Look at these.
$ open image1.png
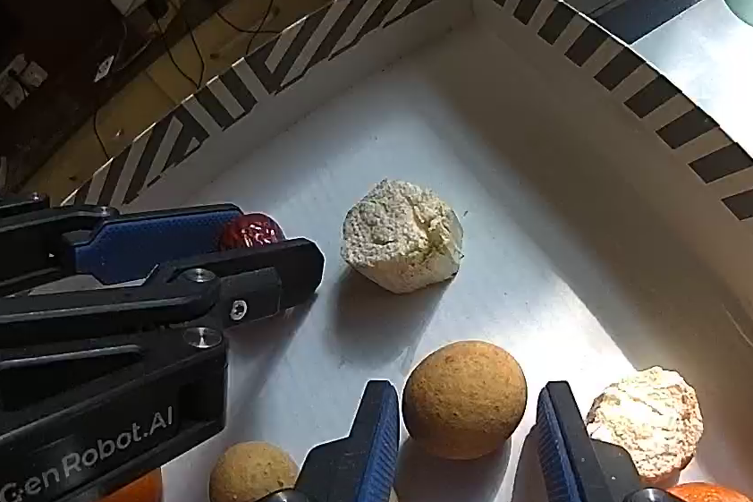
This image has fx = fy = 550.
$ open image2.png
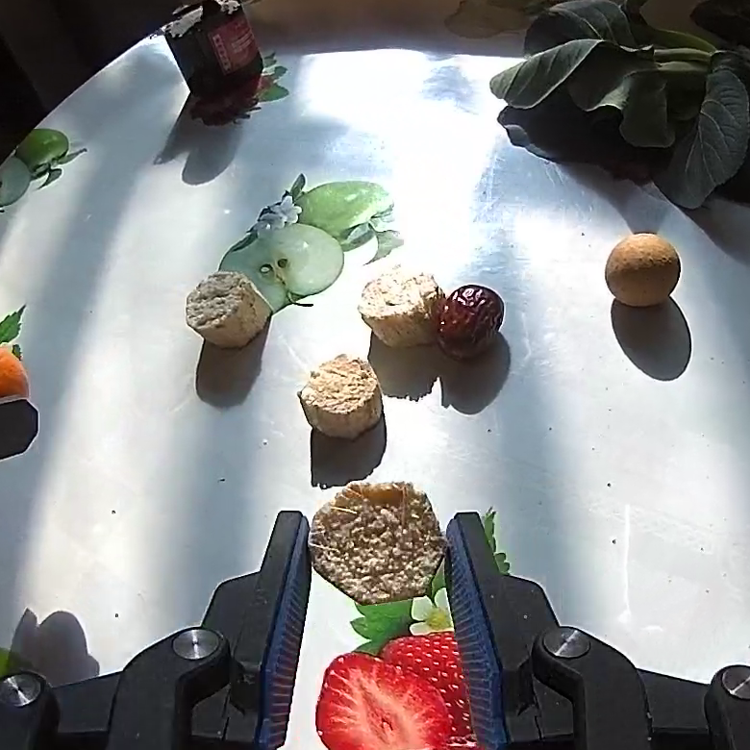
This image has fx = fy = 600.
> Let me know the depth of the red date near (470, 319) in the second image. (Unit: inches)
about 7.7 inches
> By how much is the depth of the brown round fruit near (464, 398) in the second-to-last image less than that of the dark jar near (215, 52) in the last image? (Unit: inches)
9.2 inches
